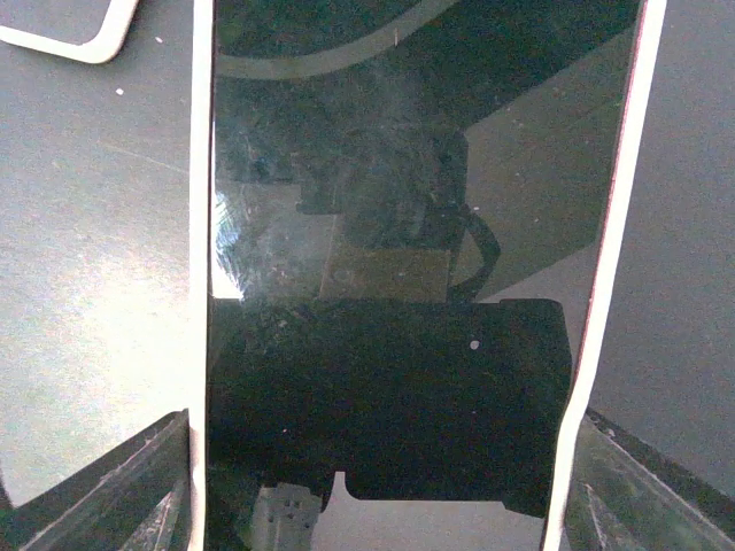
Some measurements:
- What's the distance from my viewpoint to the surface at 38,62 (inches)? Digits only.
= 9.3
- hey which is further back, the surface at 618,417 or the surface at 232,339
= surface at 618,417
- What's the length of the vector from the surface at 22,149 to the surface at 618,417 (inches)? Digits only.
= 12.3
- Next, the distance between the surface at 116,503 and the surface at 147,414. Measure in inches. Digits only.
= 6.1
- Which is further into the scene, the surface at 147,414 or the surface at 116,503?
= surface at 147,414
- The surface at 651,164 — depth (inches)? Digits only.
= 8.1
